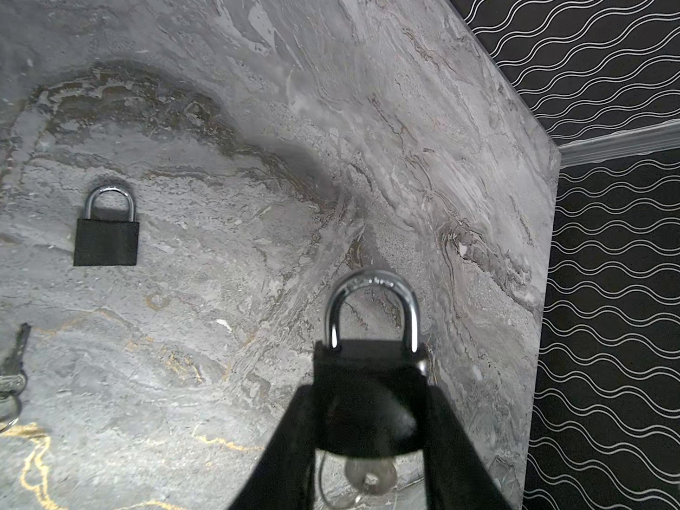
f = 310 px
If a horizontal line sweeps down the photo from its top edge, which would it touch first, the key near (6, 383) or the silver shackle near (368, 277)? The silver shackle
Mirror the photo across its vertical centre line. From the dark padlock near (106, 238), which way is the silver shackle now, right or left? Left
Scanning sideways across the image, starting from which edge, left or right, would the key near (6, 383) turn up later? Right
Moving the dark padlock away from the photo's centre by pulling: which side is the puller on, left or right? Left
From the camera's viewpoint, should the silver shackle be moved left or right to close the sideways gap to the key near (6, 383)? Left
